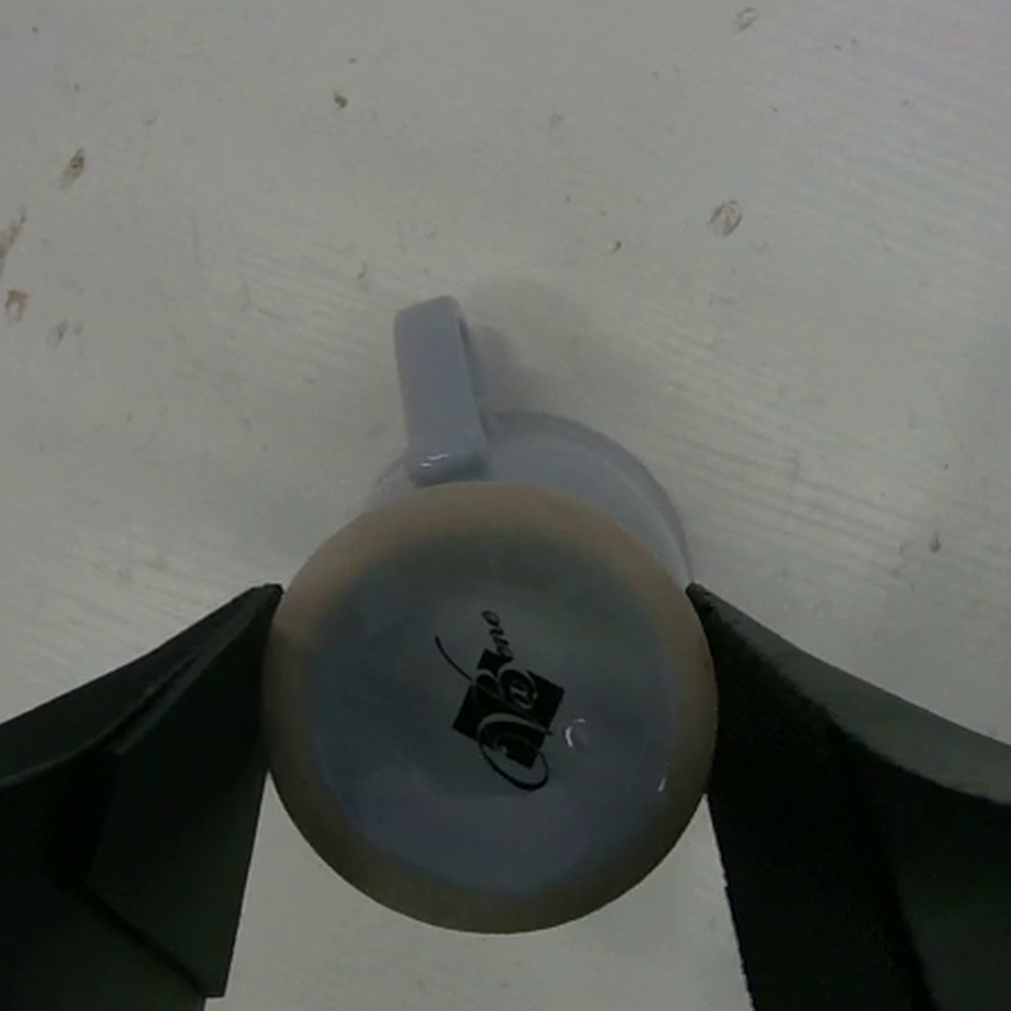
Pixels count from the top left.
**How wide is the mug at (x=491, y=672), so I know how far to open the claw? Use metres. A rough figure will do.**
I'd put it at 0.06 metres.

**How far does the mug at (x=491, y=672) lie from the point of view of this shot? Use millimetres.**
Approximately 121 millimetres.

